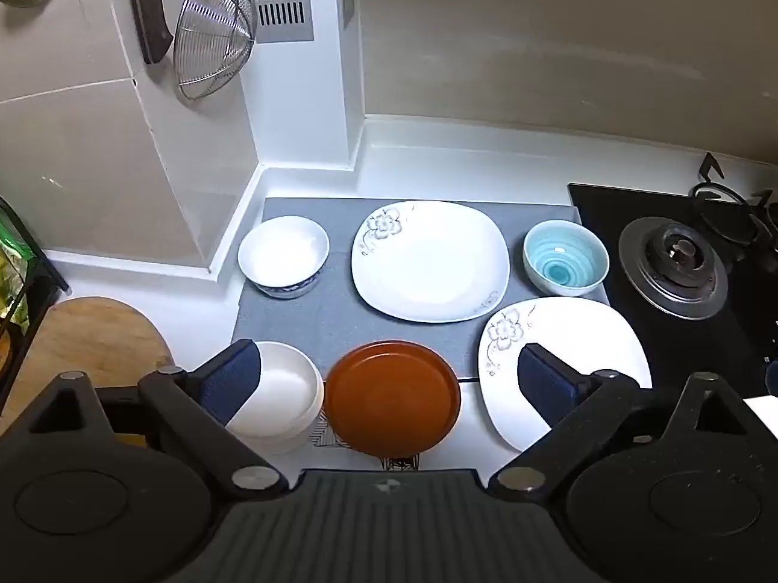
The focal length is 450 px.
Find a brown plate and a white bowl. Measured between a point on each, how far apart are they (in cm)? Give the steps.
Brown plate: at (392, 396), depth: about 47.8 cm
White bowl: at (281, 255), depth: about 55.5 cm
Difference across the image: about 20.7 cm
Depth difference = 55.5 - 47.8 = 7.7 cm
Distance = sqrt(difference across the image^2 + depth difference^2) = sqrt(20.7^2 + 7.7^2) = 22.1 cm
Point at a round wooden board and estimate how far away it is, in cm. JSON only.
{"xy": [100, 336], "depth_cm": 50.8}
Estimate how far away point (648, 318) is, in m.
0.541
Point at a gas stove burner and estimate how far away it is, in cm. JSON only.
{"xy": [670, 263], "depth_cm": 56.0}
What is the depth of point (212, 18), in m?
0.387
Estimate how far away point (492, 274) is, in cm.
57.7
